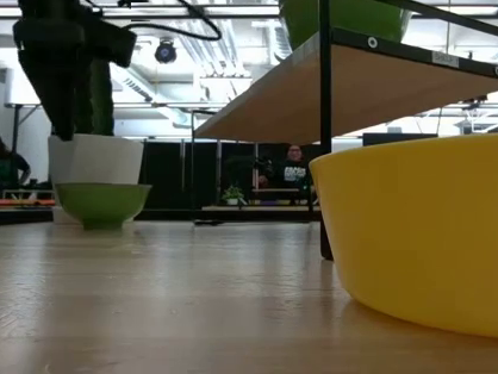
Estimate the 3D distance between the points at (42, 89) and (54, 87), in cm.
1.2
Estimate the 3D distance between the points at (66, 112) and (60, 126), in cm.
1.6
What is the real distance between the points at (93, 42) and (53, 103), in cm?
8.0
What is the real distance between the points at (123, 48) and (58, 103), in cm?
9.1
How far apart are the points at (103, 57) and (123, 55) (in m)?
0.04
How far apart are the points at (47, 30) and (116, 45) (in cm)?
9.4
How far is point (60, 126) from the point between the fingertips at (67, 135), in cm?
1.6
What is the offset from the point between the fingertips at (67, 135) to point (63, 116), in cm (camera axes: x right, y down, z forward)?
0.4, -1.9, -1.4
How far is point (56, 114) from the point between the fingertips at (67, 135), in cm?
2.7
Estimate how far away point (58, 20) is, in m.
0.35
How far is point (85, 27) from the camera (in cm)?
36.1
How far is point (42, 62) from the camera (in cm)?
38.4
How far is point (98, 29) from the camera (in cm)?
42.7
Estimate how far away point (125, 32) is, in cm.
44.1
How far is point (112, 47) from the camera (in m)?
0.43
